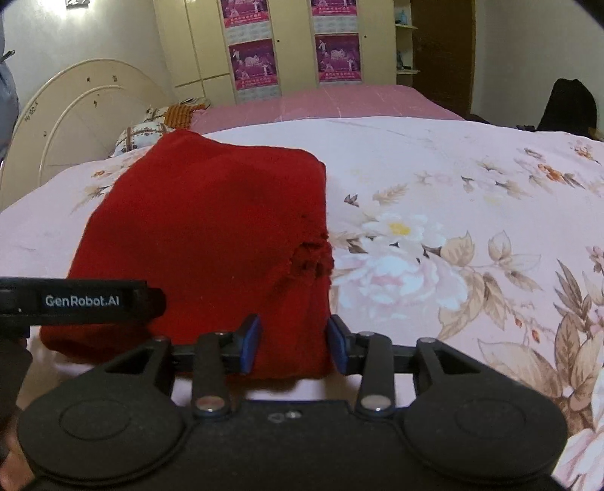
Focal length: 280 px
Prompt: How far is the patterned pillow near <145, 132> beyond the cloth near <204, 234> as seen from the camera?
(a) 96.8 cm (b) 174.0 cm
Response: a

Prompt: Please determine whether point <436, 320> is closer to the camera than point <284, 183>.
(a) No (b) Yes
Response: b

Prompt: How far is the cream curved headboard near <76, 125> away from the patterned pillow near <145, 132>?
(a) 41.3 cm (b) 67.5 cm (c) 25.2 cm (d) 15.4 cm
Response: a

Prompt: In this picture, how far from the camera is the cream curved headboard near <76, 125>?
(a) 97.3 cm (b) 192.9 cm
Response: a

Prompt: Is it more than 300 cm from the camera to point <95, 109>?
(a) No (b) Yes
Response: a

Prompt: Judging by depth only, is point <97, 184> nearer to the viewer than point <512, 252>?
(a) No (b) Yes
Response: a

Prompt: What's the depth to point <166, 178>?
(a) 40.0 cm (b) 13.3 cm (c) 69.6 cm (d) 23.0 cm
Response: d

